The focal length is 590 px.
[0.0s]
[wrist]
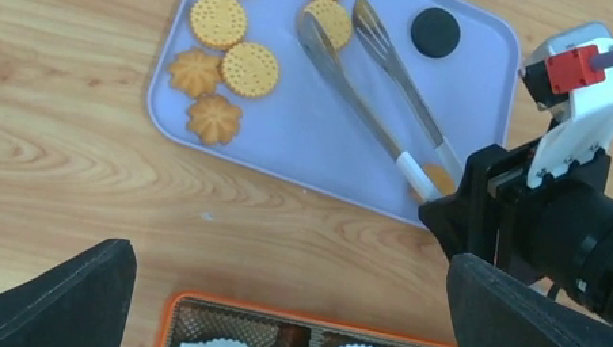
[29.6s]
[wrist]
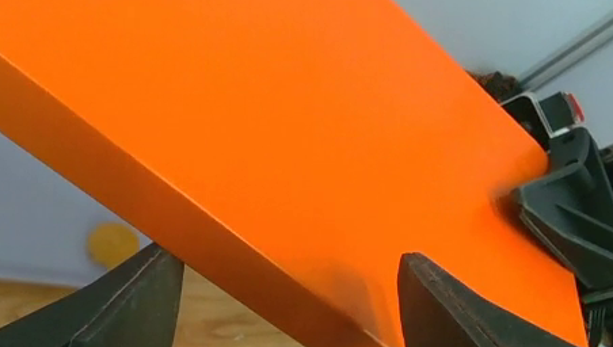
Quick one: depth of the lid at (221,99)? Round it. 16 cm
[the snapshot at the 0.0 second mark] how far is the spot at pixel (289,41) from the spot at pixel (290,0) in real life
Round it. 4 cm
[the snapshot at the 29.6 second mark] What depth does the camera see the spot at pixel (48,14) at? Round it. 13 cm
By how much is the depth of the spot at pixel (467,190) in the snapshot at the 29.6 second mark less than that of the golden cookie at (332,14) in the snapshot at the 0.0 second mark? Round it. 28 cm
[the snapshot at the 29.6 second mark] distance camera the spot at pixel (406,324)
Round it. 14 cm
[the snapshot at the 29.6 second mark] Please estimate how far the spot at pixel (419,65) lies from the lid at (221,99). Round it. 13 cm
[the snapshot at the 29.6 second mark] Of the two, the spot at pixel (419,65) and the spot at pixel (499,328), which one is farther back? the spot at pixel (419,65)
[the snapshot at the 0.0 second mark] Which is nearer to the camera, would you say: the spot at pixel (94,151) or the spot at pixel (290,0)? the spot at pixel (94,151)
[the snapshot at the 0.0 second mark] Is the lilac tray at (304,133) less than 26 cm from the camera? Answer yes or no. no
